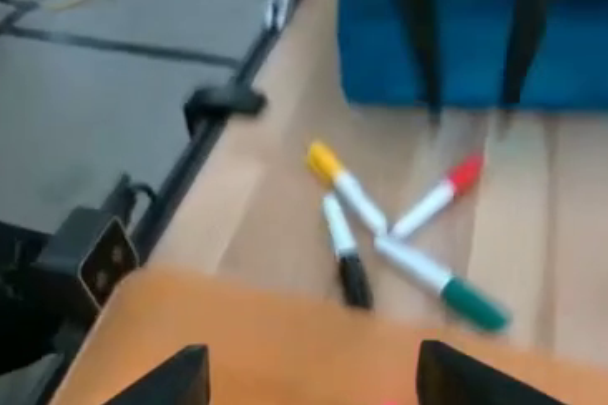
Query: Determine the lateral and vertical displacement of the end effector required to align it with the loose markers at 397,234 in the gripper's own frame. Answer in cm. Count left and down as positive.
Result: -7.4, 3.8
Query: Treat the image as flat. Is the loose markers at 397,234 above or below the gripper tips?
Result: above
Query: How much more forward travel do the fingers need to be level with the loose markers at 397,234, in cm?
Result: 21.6
